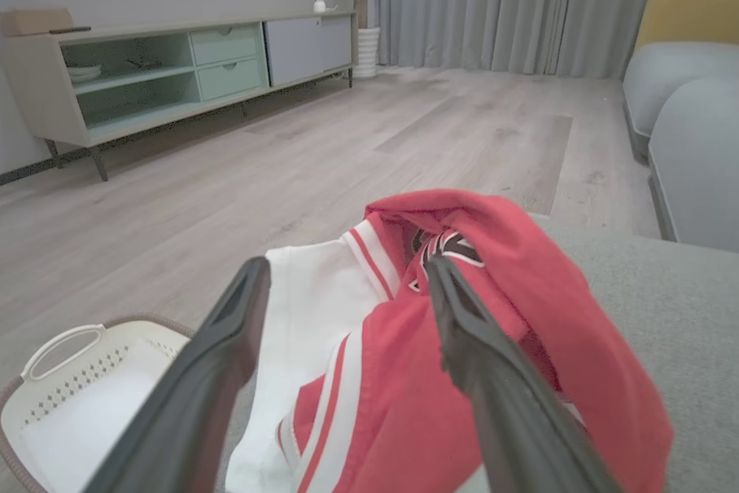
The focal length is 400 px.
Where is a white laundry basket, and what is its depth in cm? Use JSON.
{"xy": [70, 399], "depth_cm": 55.3}
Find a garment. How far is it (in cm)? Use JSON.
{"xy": [412, 383], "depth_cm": 14.2}
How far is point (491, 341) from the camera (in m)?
0.076
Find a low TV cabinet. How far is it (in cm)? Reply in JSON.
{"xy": [174, 72], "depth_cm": 166.0}
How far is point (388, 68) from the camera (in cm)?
366.8
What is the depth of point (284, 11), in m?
2.520
